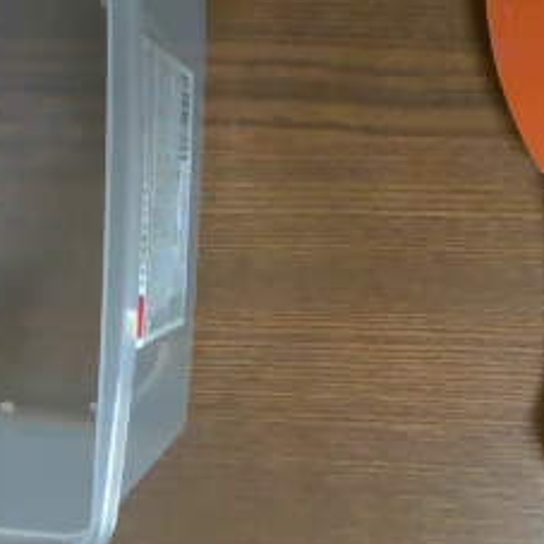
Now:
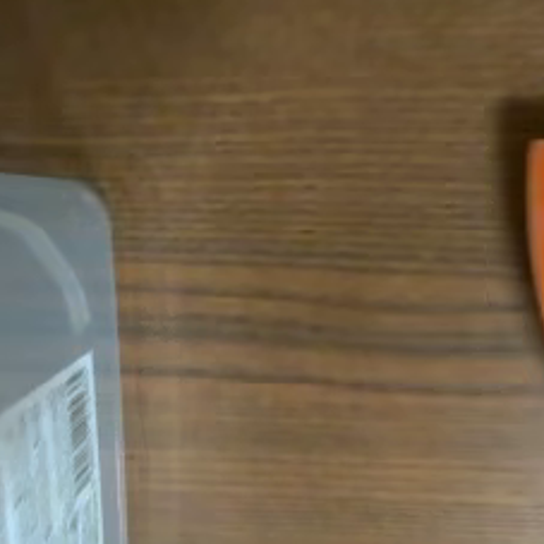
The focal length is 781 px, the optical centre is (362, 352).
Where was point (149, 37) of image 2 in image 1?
out of view
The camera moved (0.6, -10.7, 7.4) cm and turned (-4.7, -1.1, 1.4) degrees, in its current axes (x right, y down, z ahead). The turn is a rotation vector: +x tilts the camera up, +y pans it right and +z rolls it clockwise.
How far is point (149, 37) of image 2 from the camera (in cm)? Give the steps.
In image 1: out of view, so can't triangulate
Depth by eye: about 17.4 cm
